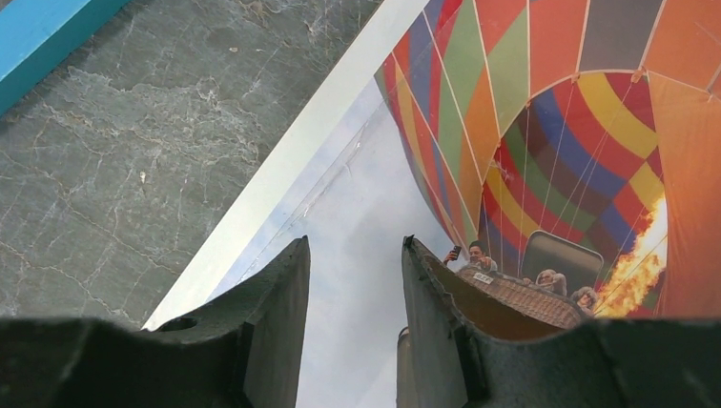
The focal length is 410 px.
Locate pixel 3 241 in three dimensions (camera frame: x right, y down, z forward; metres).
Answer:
(-0.173, 0.018, 0.198)

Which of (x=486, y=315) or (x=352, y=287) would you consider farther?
(x=352, y=287)

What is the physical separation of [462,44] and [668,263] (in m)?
0.153

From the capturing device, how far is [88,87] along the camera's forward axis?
192 mm

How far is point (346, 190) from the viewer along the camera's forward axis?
0.647 ft

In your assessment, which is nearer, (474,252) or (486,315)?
(486,315)

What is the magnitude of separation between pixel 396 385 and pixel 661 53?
209 mm

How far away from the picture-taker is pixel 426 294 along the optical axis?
0.094 meters

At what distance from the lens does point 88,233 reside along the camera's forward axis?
0.199 meters

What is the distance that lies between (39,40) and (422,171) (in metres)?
0.175

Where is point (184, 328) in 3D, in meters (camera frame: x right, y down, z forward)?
(-0.030, 0.021, 0.070)

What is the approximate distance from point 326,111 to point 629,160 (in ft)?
0.497

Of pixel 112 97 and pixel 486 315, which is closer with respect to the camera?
pixel 486 315

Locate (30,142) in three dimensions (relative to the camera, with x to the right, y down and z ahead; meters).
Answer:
(-0.156, -0.029, 0.194)

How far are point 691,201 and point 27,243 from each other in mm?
330

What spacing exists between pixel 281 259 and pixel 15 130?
168 mm

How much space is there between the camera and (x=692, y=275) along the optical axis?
0.210 meters

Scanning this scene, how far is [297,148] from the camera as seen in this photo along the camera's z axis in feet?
0.635

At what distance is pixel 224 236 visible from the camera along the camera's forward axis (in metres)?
0.195

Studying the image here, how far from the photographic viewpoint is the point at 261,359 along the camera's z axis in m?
0.074

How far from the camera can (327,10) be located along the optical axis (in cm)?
19.3
